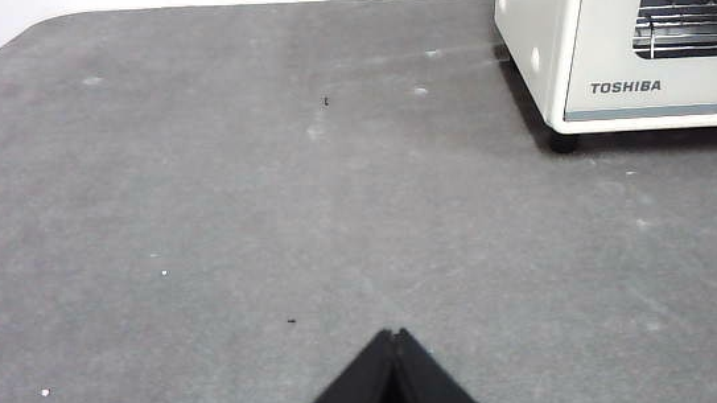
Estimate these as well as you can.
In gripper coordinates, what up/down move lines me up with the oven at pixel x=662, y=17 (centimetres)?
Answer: up 6.3
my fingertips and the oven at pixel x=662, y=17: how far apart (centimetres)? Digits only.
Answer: 29.2
